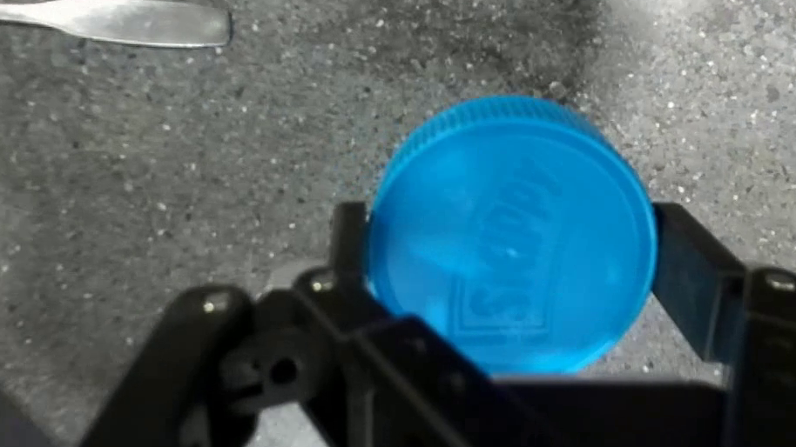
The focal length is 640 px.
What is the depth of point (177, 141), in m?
0.24
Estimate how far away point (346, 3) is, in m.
0.22
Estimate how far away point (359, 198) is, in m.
0.24
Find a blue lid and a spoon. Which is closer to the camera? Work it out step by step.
Blue lid: at (512, 226), depth ≈ 14.7 cm
Spoon: at (120, 20), depth ≈ 22.4 cm
Compare the depths: 14.7 < 22.4
Closer: blue lid
